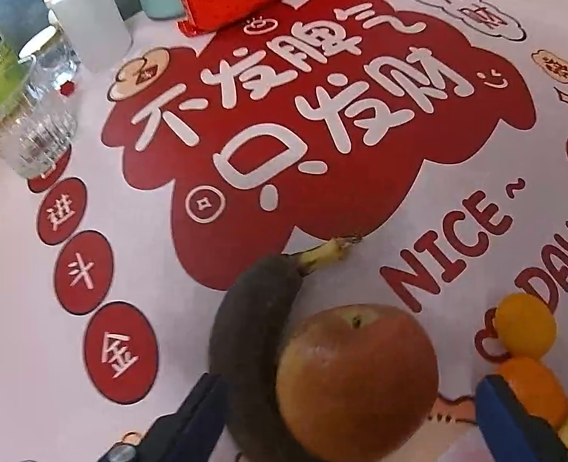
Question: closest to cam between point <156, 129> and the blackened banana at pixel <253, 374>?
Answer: blackened banana at pixel <253, 374>

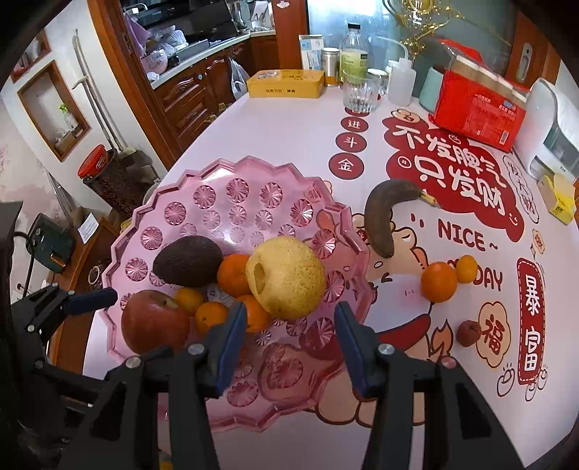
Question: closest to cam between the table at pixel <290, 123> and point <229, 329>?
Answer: point <229, 329>

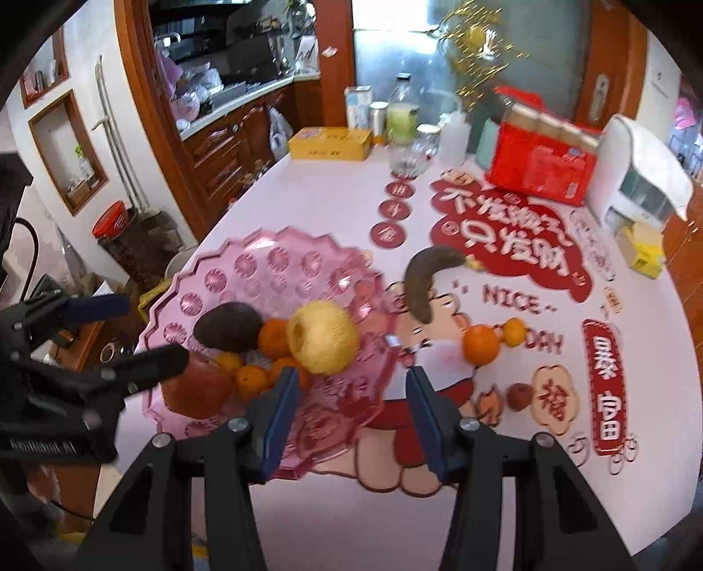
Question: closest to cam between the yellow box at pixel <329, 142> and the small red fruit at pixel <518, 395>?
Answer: small red fruit

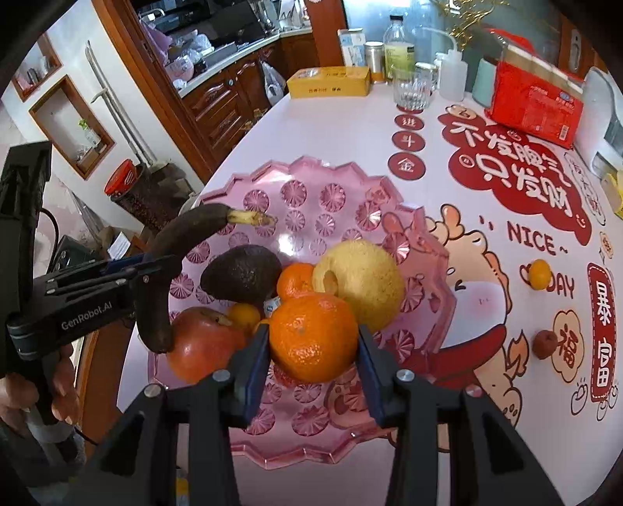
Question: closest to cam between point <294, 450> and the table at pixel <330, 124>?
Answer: point <294, 450>

